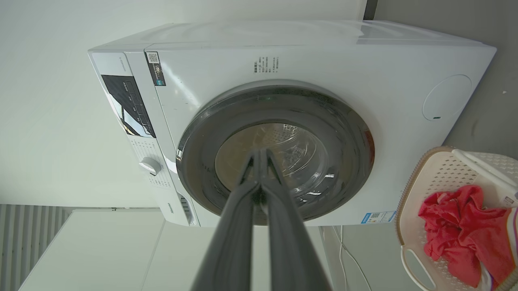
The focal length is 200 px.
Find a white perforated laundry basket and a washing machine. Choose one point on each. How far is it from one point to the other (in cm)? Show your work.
White perforated laundry basket: pixel (450, 169), depth: about 43.7 cm
Washing machine: pixel (342, 93), depth: about 41.6 cm
Difference across the image: about 30.8 cm
Depth difference = 43.7 - 41.6 = 2.1 cm
Total distance = sqrt(difference across the image^2 + depth difference^2) = sqrt(30.8^2 + 2.1^2) = 30.9 cm
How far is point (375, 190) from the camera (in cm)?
60.8
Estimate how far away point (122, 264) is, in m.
1.127
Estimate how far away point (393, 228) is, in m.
0.748
